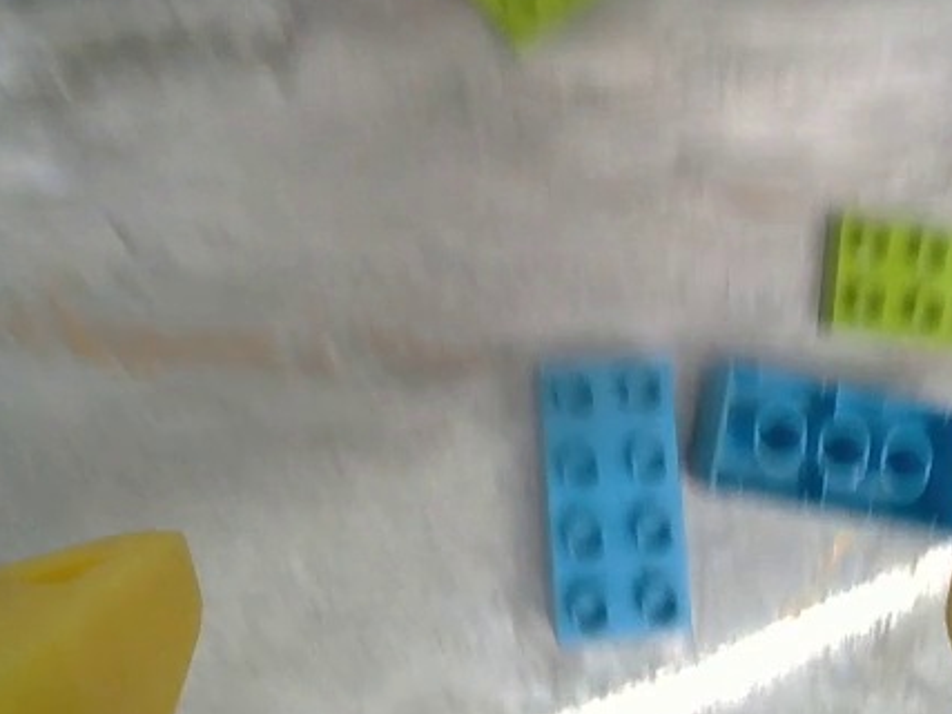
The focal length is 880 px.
What's the physical length of the blue brick near (612,496)?
6.4cm
What width must the gripper clear to close on the blue brick near (612,496)?
3.2cm
What's the range from the camera to the blue brick near (612,496)?
20.4cm
What is the distance between the camera and the green brick near (944,286)?
23.1cm
